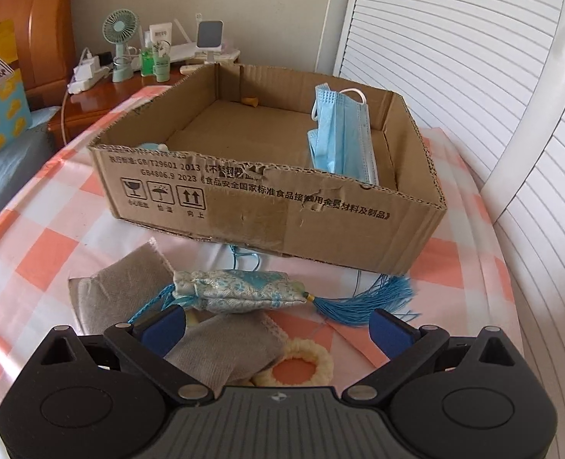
Query: Estimate the true distance between point <162, 328> and point <320, 305>. Roughly is fine. Reply in plain English.
Result: The estimated distance from point <320, 305> to point <162, 328> is 12cm.
Query: Estimate the true distance between point <148, 309> and point <294, 135>. Roughly is fine. Reply in plain English.
Result: The estimated distance from point <294, 135> to point <148, 309> is 26cm.
Query: Estimate the true distance between point <399, 142> and point <346, 322>. Roughly is fine. Reply in plain English.
Result: The estimated distance from point <346, 322> to point <399, 142> is 21cm.
Query: How do point <294, 135> and point <320, 305> compare, which is closer to the camera? Reply in plain English.
Result: Comparing point <294, 135> and point <320, 305>, the smaller distance from the camera belongs to point <320, 305>.
Query: Need the farther of point <399, 142> and point <346, 322> from the camera. Reply in plain English.
Result: Given point <399, 142> and point <346, 322>, the farther one from the lens is point <399, 142>.
Query: Distance of point <162, 328> from the lens? Roughly is fine. Reply in plain English.
Result: From the lens, point <162, 328> is about 10cm away.
Query: distance camera point <148, 309>
Roughly is fine. Reply in plain English.
Result: The camera sees point <148, 309> at a depth of 15cm.
Query: Say the depth of point <178, 318>. Roughly is fine. Reply in plain English.
Result: By my estimate, point <178, 318> is 12cm from the camera.
